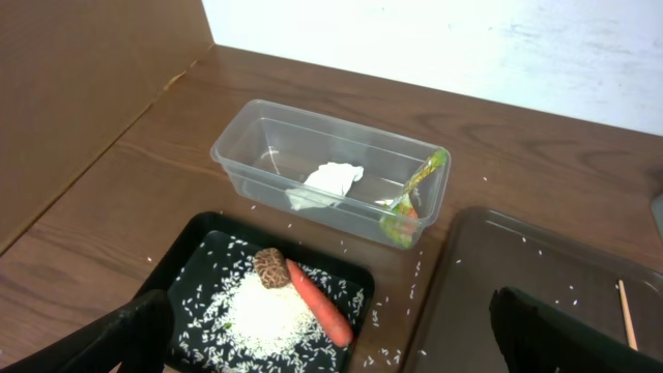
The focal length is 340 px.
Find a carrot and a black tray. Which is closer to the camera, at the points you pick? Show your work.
Carrot: pixel (335, 324), depth ≈ 39.4 cm
Black tray: pixel (210, 228), depth ≈ 49.2 cm
Depths: 39.4 < 49.2
Closer: carrot
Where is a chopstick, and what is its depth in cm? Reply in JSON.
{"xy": [623, 290], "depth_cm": 44.1}
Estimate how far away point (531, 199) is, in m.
0.53
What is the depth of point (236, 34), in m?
0.76
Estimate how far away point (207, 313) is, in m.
0.42
